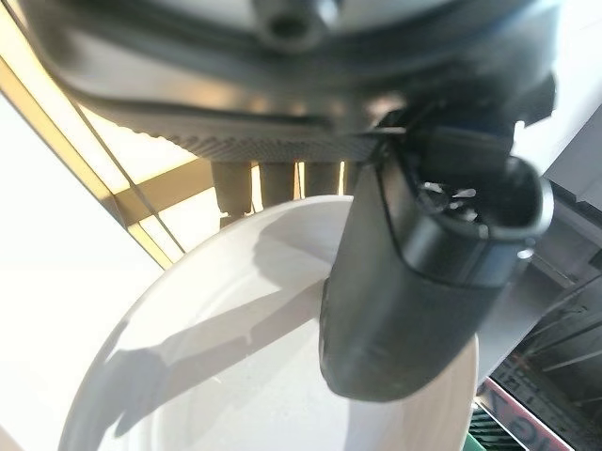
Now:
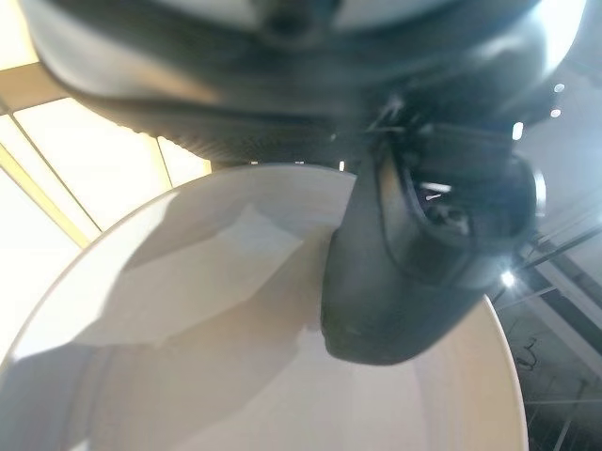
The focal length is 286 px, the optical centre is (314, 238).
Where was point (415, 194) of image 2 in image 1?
on the gripper
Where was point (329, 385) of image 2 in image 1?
out of view
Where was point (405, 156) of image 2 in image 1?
on the gripper
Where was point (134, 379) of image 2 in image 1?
out of view
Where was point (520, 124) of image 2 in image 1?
on the gripper
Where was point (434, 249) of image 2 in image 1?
on the gripper
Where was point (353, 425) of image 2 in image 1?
out of view
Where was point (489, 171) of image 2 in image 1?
on the gripper
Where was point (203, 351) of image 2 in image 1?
out of view
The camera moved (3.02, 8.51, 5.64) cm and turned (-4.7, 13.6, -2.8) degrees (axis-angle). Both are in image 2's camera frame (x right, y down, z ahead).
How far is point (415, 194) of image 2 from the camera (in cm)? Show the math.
Match in image 1: it moves with the camera, so can't triangulate
Depth by eye: about 5.0 cm
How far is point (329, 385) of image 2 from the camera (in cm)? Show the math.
Match in image 1: out of view, so can't triangulate
Depth by eye: about 11.7 cm
